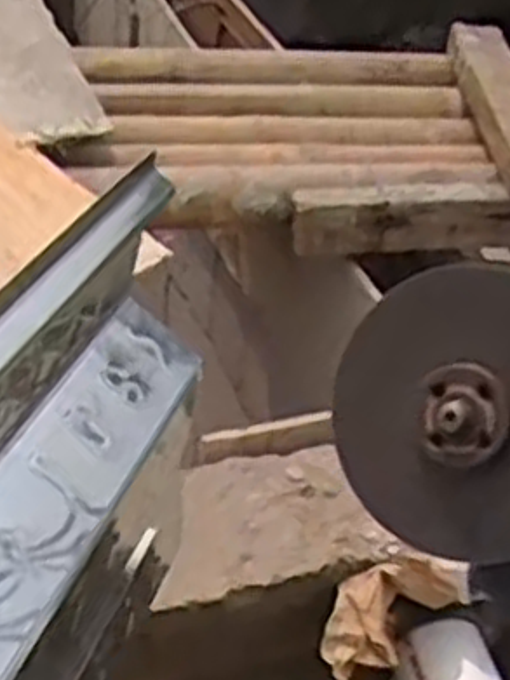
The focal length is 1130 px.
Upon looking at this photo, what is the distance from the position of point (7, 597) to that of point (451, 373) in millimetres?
212

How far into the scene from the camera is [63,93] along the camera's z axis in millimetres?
1153

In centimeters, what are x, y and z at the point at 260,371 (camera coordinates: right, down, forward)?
(0.7, 4.3, 150.7)

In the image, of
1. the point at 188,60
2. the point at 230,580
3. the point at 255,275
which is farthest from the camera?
the point at 255,275

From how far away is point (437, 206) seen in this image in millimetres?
1091

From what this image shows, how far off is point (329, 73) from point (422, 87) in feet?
0.36

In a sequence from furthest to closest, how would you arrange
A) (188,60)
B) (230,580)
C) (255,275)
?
(255,275), (188,60), (230,580)

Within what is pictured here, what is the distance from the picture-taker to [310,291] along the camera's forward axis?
4.687ft

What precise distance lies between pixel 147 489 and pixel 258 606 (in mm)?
122

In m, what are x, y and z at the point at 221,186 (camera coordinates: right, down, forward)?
(-0.032, -0.147, 1.101)

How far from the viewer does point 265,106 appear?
1230 mm

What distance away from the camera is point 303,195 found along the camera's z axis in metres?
1.10

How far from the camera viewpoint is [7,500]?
18.16 inches

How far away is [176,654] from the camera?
0.82 meters

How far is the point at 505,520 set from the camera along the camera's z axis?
0.32 m

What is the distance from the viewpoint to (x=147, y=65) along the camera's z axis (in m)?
1.30

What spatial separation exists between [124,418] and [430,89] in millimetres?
870

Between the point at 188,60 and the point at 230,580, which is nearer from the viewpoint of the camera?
the point at 230,580

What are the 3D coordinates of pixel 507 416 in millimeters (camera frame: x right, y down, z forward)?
(70, 21, 315)

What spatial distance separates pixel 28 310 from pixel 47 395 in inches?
3.05

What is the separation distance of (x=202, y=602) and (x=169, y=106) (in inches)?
23.71
